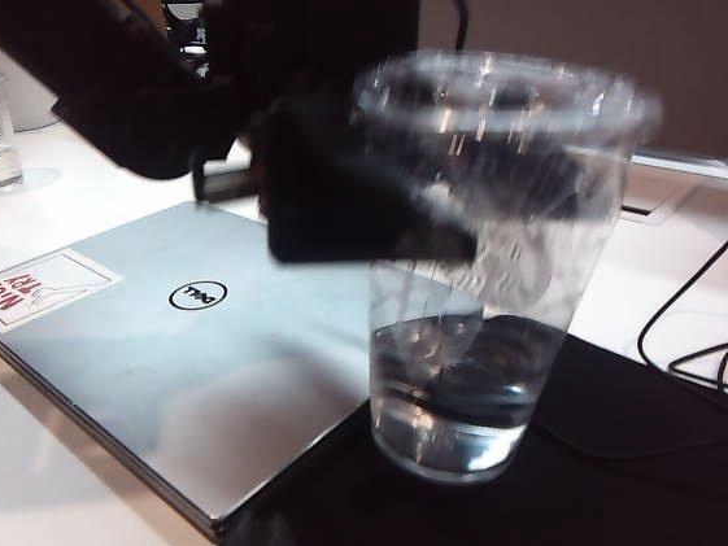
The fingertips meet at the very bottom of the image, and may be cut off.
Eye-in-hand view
Q: The laptop at pixel (204, 357) on the left side of the tool?
A: yep
Q: Approach-axis distance from fingertips to the laptop at pixel (204, 357), please.
A: 217mm
